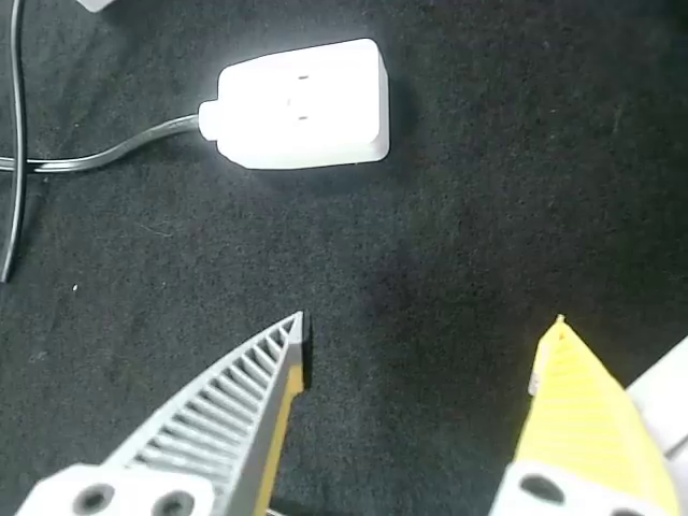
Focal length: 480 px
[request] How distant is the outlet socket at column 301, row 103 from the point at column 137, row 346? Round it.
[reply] 9 cm
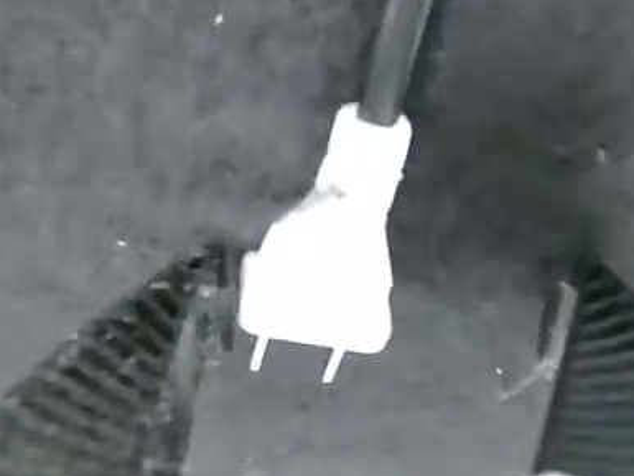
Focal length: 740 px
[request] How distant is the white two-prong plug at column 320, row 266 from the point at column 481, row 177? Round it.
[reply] 3 cm
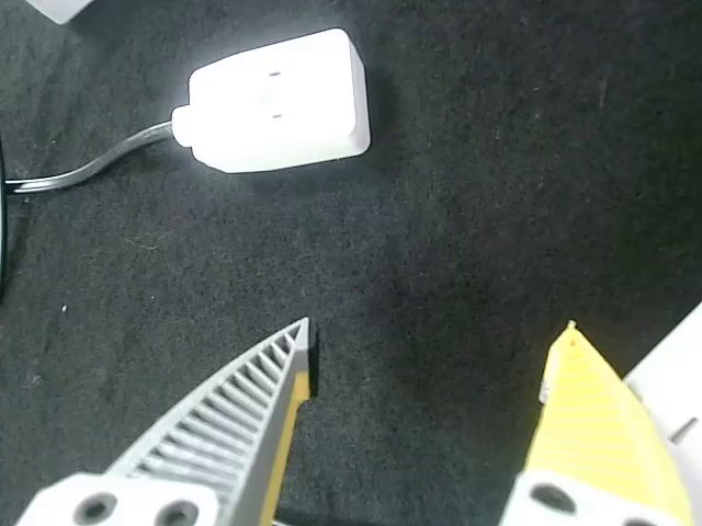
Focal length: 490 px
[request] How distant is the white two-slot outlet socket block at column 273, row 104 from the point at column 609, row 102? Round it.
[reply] 8 cm
